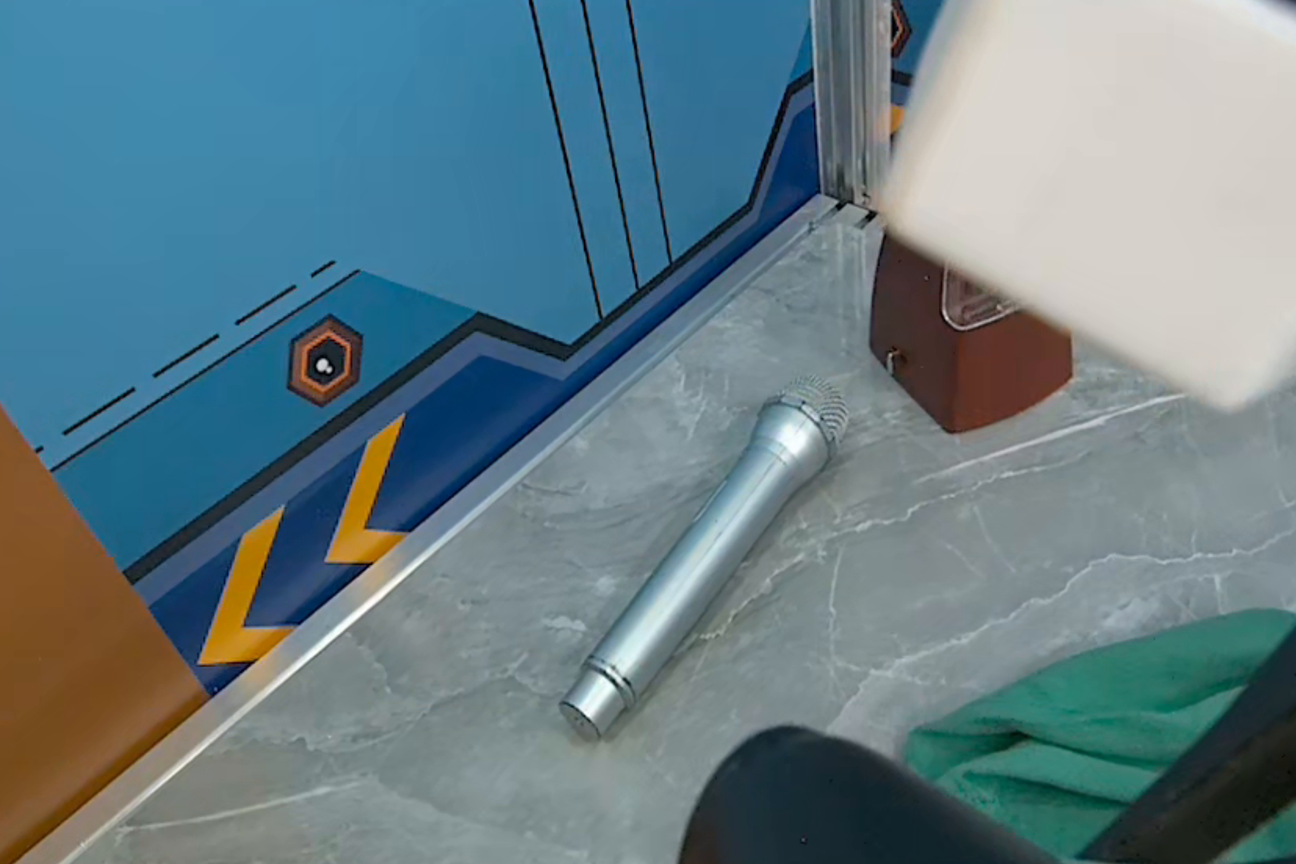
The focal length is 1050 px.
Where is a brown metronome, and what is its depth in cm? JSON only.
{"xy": [979, 360], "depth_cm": 60.8}
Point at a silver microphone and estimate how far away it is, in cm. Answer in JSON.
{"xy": [802, 420], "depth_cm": 59.3}
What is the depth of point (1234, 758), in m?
0.125
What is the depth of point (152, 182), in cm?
46.2
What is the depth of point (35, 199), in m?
0.429
